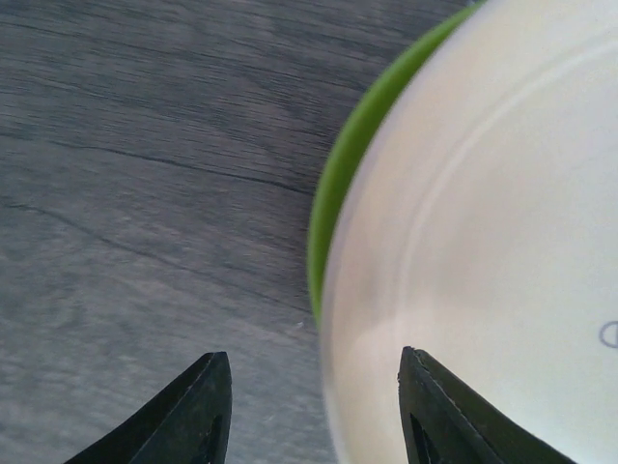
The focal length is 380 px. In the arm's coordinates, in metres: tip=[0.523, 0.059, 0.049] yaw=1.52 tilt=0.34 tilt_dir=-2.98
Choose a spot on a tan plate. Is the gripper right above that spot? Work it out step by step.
Tan plate: at (473, 255)
Going straight down, the gripper lands at: (319, 346)
Gap right in the image ≈ 0.051 m
Gap up in the image ≈ 0.025 m
Image right, in the arm's axes = (cos(yaw), sin(yaw)) = (cos(1.52), sin(1.52)) = (0.051, 0.999)
Image up, in the arm's axes = (-sin(yaw), cos(yaw)) = (-0.999, 0.051)
Move = gap right × image right + gap up × image up = 0.051 × (0.051, 0.999) + 0.025 × (-0.999, 0.051) = (-0.022, 0.052) m
Goal = tip + move = (0.523, 0.059) + (-0.022, 0.052) = (0.501, 0.111) m
Distance to move = √((-0.022)² + 0.052²) = 0.056 m
Lined up (within 0.02 m)? 0.056 ≥ 0.02, so no
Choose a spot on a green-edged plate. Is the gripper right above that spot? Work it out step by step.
Green-edged plate: at (361, 126)
Going straight down, the gripper lands at: (319, 346)
Gap right in the image ≈ 0.013 m
Gap up in the image ≈ 0.066 m
Image right, in the arm's axes = (cos(yaw), sin(yaw)) = (cos(1.52), sin(1.52)) = (0.051, 0.999)
Image up, in the arm's axes = (-sin(yaw), cos(yaw)) = (-0.999, 0.051)
Move = gap right × image right + gap up × image up = 0.013 × (0.051, 0.999) + 0.066 × (-0.999, 0.051) = (-0.065, 0.016) m
Goal = tip + move = (0.523, 0.059) + (-0.065, 0.016) = (0.458, 0.075) m
Distance to move = √((-0.065)² + 0.016²) = 0.067 m
Lined up (within 0.02 m)? 0.067 ≥ 0.02, so no
